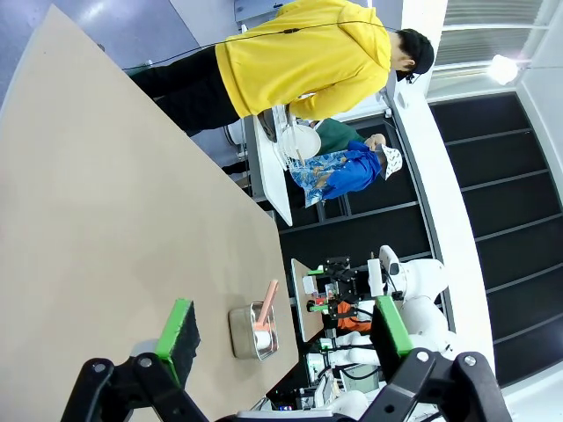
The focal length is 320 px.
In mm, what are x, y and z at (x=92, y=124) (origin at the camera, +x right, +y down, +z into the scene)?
(-239, -116, 348)

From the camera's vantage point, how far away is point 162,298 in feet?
1.415

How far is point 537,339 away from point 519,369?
1.474 ft

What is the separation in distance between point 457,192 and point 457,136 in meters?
0.785

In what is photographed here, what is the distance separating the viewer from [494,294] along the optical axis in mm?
3230

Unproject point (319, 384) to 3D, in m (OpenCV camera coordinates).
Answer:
(0.273, 1.186, 2.022)

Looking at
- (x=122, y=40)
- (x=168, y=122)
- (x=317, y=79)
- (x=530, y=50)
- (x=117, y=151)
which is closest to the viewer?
(x=117, y=151)

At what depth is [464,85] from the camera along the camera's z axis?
3.660m

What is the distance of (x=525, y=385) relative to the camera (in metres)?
2.877

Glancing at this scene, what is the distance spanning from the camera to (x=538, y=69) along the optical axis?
2.855m

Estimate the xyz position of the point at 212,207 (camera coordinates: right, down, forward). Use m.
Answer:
(-0.153, -0.017, 0.703)

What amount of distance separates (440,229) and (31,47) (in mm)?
3904

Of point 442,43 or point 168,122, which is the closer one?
point 168,122

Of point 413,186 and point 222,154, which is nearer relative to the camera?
point 222,154

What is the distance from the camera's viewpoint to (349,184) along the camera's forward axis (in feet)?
7.168

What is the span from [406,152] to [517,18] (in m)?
2.348

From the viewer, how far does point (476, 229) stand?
341.9cm

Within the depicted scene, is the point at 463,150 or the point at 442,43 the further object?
the point at 463,150

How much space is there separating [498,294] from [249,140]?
3.564 m

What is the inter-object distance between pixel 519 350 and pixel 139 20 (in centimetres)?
528.0

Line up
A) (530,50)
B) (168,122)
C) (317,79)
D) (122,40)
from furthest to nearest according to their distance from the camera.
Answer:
1. (530,50)
2. (122,40)
3. (317,79)
4. (168,122)

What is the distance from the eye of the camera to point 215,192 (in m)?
0.738

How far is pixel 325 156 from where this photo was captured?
7.299 feet
